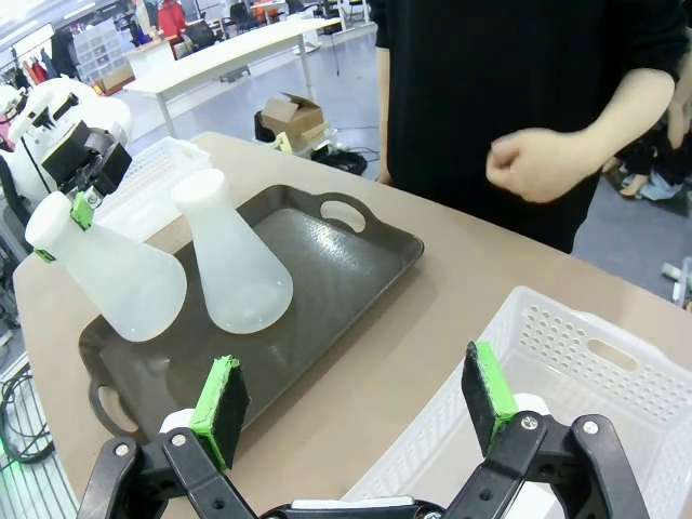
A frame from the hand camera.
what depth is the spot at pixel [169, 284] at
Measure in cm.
Approximately 36.7 cm.
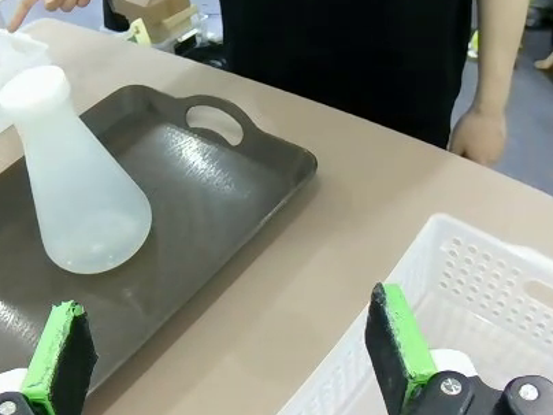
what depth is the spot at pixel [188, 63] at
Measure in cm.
Approximately 64.0 cm.
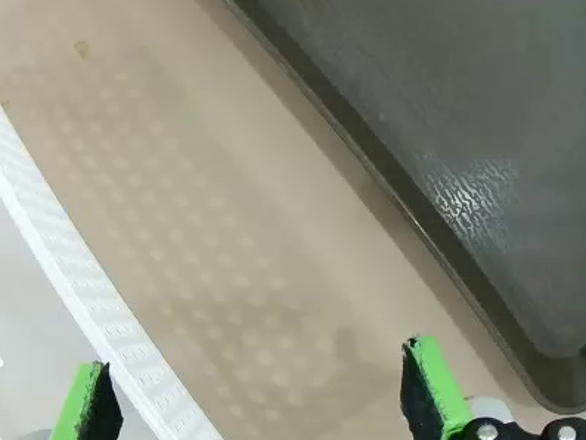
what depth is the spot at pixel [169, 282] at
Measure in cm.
Approximately 25.0 cm.
